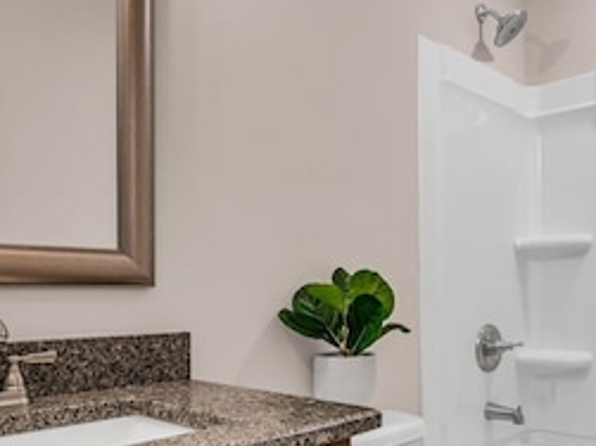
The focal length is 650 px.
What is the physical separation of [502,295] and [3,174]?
178 centimetres

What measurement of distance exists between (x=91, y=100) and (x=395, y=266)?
3.37 feet

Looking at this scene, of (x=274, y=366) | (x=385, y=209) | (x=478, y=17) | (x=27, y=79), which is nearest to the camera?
(x=27, y=79)

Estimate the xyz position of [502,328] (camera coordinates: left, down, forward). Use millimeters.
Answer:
(-801, 414, 2412)

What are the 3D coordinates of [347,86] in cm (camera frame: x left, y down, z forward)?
(-16, -40, 196)

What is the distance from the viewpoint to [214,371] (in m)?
1.56

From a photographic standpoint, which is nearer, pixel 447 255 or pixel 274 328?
pixel 274 328

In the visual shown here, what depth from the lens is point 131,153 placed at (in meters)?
1.43

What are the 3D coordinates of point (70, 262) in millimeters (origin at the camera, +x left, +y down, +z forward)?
(434, 84, 1333)

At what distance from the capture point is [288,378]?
1.72 m

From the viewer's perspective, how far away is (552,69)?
266cm

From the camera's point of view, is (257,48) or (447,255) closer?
(257,48)

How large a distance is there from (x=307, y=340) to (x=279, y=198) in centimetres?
39

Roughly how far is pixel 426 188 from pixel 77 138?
45.9 inches

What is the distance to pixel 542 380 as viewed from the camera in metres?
2.46

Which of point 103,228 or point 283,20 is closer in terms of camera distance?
point 103,228

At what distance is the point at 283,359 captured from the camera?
1708mm

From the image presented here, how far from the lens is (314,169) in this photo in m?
1.84

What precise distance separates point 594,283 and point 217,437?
77.1 inches

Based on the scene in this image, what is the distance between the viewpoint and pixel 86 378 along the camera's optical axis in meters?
1.31

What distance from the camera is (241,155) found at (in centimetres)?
167

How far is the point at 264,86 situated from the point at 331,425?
1.04 metres

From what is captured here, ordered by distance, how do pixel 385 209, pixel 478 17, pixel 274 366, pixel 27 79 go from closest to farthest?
pixel 27 79 < pixel 274 366 < pixel 385 209 < pixel 478 17
